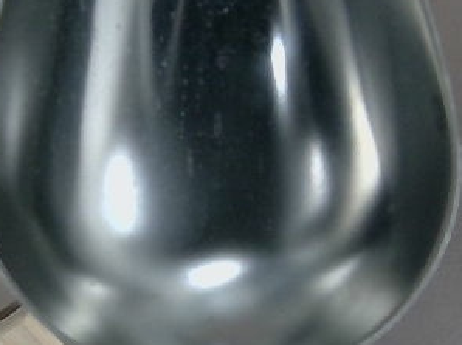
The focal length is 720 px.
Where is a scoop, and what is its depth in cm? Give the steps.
Pixel: (216, 146)
Opposite edges: (10, 278), (425, 278)
Apparent span = 425 − 10 = 415 px
Real span ≈ 7.9 cm
Depth = focal length × real span / apparent span = 720 × 7.9 / 415 = 13.7 cm
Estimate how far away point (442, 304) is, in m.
0.395
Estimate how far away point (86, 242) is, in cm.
13.0
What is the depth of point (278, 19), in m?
0.138
